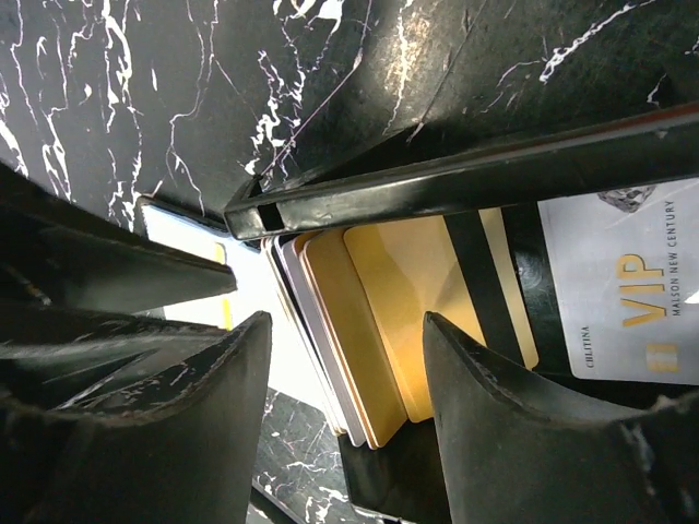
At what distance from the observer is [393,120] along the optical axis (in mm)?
161

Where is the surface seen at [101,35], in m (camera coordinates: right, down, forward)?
(-0.129, -0.118, 0.215)

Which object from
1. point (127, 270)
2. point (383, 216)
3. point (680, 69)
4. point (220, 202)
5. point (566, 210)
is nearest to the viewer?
point (383, 216)

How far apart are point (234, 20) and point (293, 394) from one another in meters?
0.211

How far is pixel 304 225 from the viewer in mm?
106

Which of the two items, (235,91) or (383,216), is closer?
(383,216)

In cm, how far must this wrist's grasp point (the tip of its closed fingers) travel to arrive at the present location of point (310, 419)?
16.0

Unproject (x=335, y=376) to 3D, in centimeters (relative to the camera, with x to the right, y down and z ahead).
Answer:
(-0.6, 3.8, 14.8)

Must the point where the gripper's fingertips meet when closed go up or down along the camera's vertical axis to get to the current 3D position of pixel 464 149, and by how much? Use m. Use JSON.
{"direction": "up", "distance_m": 0.061}

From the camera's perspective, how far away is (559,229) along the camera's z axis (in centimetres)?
14.9

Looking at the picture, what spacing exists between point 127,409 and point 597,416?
0.235 ft

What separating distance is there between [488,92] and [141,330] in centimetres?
14.3

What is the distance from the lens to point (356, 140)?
17.2cm

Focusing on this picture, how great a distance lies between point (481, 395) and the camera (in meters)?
0.084

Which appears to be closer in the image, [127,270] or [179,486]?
[179,486]

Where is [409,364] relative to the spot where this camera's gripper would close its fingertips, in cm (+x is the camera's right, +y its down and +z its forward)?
(2.3, 1.7, 1.3)

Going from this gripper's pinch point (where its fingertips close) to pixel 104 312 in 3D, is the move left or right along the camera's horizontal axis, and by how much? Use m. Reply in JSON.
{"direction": "left", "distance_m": 0.083}

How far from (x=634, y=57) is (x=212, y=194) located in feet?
0.626

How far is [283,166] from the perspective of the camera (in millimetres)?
197

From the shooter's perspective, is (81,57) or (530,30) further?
(81,57)

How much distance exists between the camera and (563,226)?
0.148m

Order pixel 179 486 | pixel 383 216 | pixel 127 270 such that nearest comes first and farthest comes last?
pixel 179 486 < pixel 383 216 < pixel 127 270

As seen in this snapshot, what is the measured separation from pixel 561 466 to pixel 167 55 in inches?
8.81

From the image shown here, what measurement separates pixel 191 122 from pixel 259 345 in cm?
13.8

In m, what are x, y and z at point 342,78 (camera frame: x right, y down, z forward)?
(-0.004, -0.072, 0.163)

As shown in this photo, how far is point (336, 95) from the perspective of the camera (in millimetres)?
167

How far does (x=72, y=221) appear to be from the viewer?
0.157 meters
